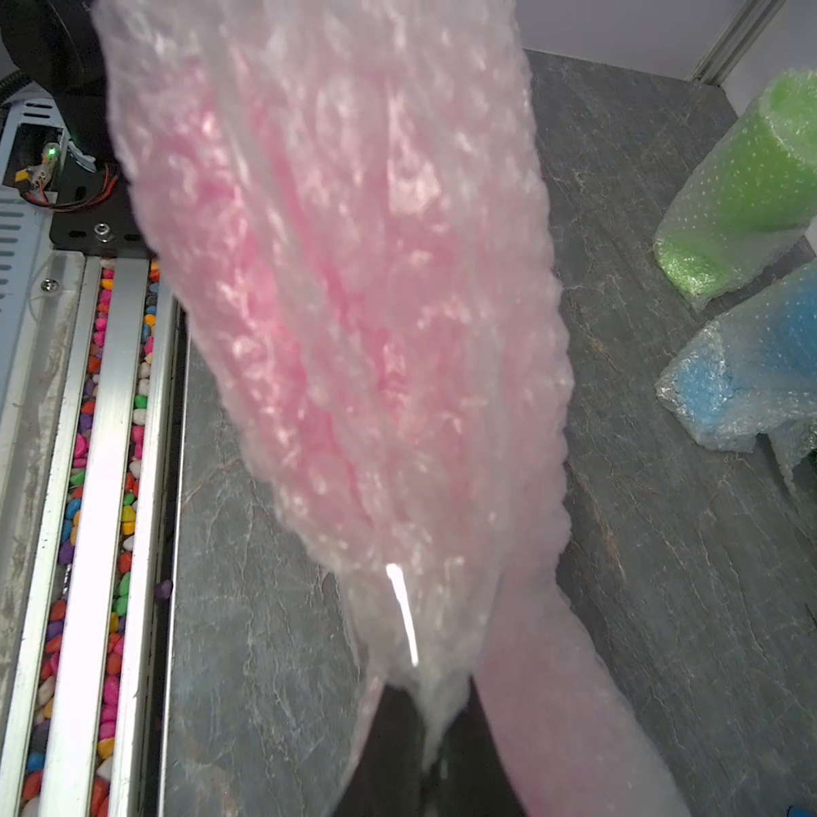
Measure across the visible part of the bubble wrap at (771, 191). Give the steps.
Actual size ~ 9.0 cm
Edges: (723, 137), (805, 229)
Size in the image = sqrt((805 - 723)**2 + (229 - 137)**2) = 123 px
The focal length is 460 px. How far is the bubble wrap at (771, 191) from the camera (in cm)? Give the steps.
Depth = focal length * actual size / size in the image = 460 * 9.0 / 123 = 33.7 cm
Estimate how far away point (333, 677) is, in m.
0.269
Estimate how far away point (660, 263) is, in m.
0.482
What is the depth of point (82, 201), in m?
0.340
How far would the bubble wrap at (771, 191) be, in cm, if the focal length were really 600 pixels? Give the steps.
Depth = focal length * actual size / size in the image = 600 * 9.0 / 123 = 43.9 cm
